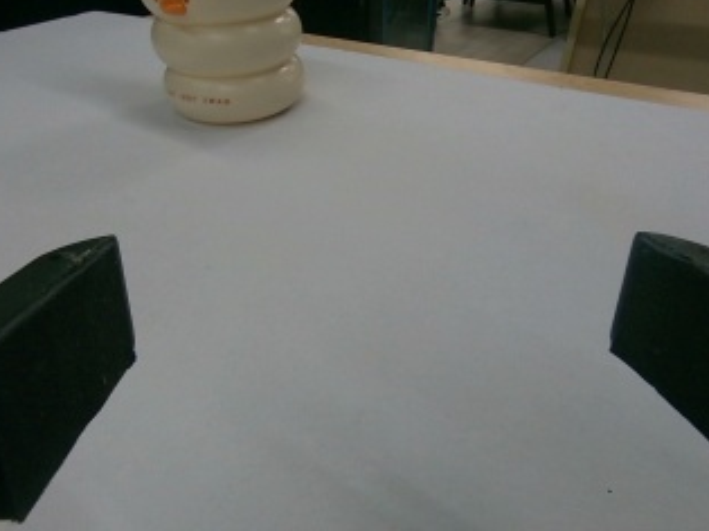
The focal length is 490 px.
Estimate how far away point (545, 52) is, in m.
2.741
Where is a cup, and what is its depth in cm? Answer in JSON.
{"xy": [228, 57], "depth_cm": 30.9}
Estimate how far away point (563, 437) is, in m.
0.150
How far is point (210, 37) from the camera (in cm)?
30.2
